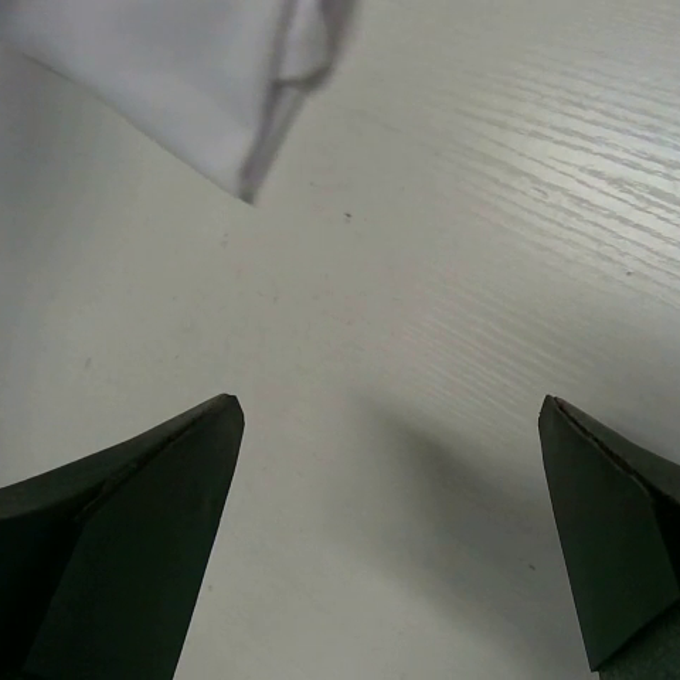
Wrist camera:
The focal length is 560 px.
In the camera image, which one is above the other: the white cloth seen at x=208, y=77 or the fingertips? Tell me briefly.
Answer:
The white cloth seen at x=208, y=77 appears above the fingertips in the camera image.
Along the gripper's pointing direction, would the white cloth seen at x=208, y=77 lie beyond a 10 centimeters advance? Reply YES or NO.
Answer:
YES
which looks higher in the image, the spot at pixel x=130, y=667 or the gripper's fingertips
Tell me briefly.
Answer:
In the image, the gripper's fingertips appear higher than the spot at pixel x=130, y=667.
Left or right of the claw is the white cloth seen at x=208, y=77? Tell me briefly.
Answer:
The white cloth seen at x=208, y=77 is positioned to the gripper's left.
